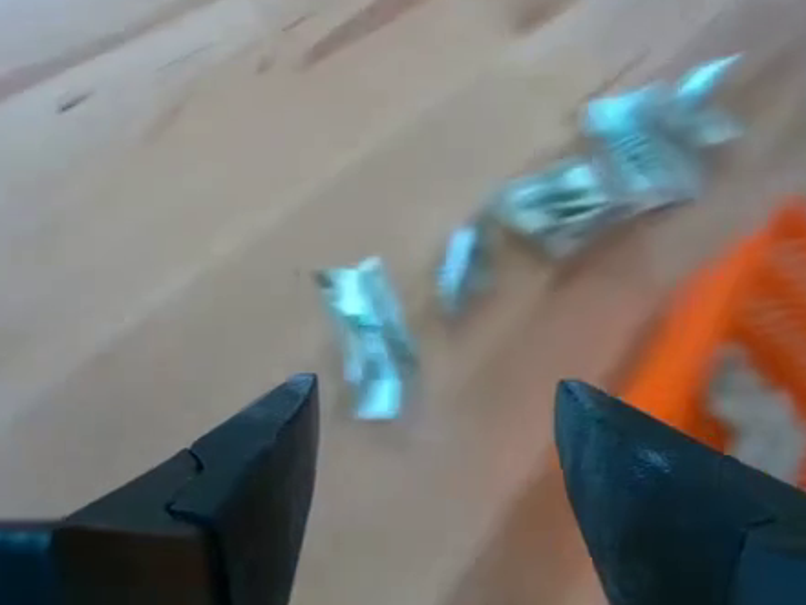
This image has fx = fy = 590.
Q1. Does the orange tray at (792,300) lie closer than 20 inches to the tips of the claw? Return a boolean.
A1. True

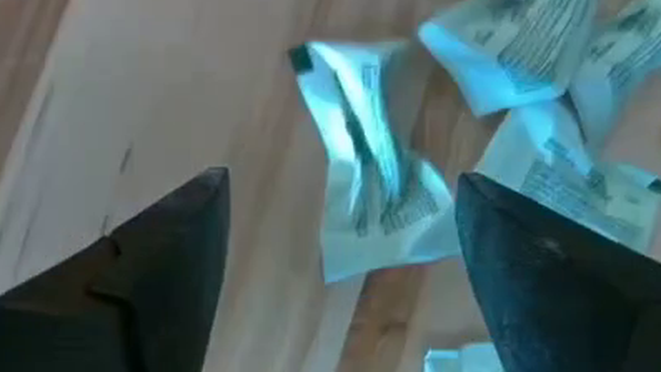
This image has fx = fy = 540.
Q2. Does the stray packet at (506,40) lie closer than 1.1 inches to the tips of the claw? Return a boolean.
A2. False

